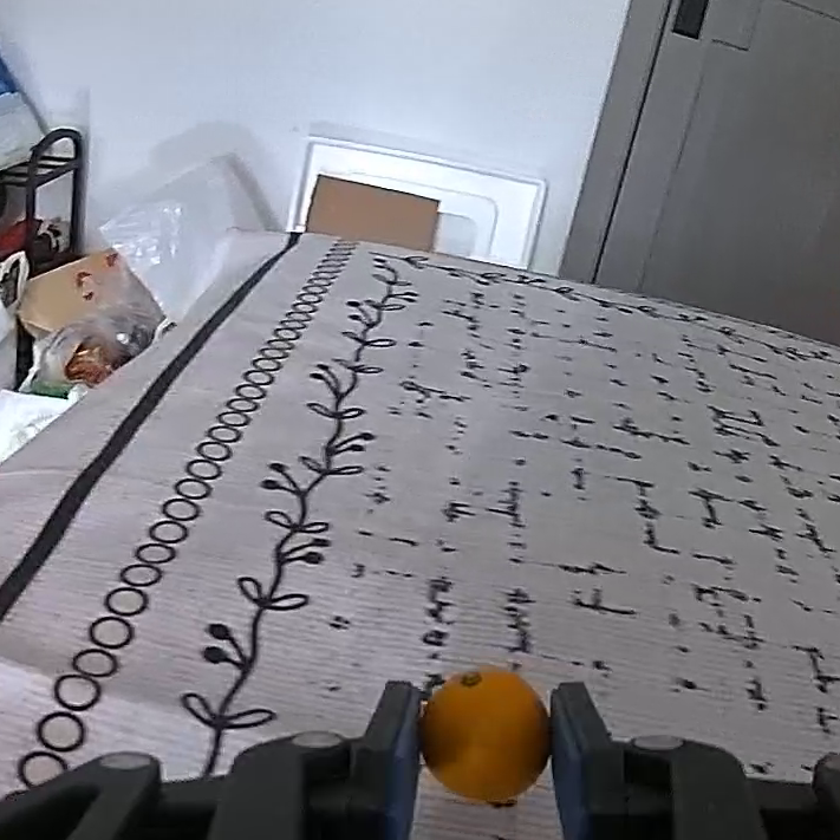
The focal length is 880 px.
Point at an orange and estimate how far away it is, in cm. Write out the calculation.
Location: (482, 727)
Opposite edges: (485, 668), (485, 801)
Span in pixels = 801 − 668 = 133 px
Physical span ≈ 2.1 cm
Depth = focal length × physical span ÷ span in pixels = 880 × 2.1 ÷ 133 = 13.9 cm
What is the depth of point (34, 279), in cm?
143.1
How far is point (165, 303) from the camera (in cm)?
146.1
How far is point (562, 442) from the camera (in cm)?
32.0
